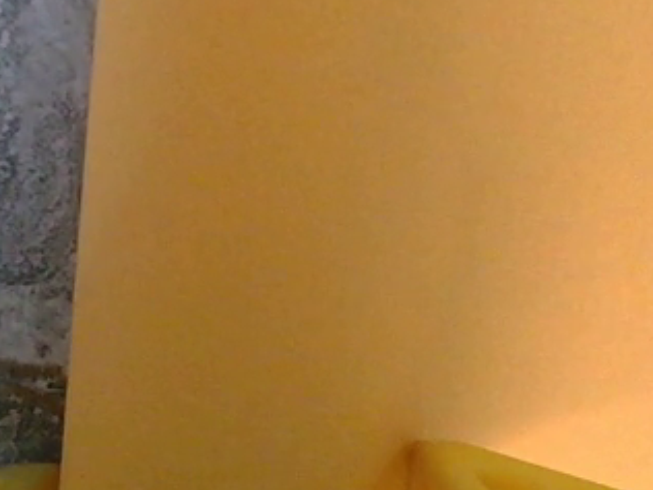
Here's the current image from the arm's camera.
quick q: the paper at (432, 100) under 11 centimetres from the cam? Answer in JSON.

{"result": true}

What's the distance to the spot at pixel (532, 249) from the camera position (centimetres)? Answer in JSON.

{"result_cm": 9.0}

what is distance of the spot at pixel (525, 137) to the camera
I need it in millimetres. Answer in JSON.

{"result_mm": 85}

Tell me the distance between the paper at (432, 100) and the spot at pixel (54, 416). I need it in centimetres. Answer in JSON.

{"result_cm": 5.0}

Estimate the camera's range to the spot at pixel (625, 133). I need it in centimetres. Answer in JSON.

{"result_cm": 8.9}

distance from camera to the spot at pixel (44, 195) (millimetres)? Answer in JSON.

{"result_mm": 73}

